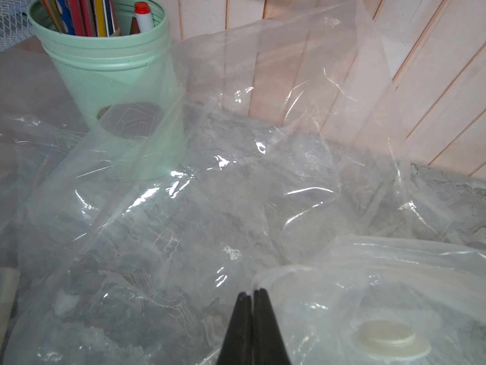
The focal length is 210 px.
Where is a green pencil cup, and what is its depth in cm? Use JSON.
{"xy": [99, 65], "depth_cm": 17.0}
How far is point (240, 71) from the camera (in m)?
0.34
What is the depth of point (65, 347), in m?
0.17
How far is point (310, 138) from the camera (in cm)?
35.7
